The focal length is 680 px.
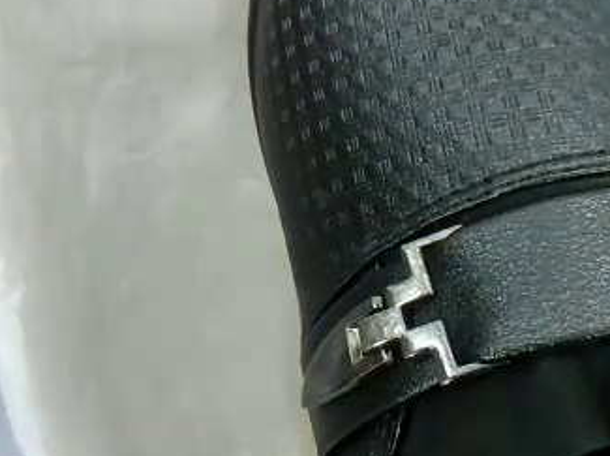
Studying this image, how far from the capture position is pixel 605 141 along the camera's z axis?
10.4cm

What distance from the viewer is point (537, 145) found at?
4.15 inches

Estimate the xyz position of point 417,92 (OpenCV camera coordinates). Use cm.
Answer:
(1.9, -2.3, 11.4)

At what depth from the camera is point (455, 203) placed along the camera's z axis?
0.107m

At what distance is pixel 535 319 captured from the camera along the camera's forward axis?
0.095m

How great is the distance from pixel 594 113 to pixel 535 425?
0.052 metres

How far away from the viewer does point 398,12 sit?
0.382 ft

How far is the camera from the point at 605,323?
9.2 centimetres

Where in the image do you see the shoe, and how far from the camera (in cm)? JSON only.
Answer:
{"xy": [494, 119], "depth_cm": 10.8}

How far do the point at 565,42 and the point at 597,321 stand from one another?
49mm

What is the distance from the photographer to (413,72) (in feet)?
0.376

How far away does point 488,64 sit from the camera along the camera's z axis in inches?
4.37

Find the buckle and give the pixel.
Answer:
[400, 333]

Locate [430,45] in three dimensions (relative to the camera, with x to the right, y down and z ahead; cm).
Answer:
(2.2, -3.2, 11.4)
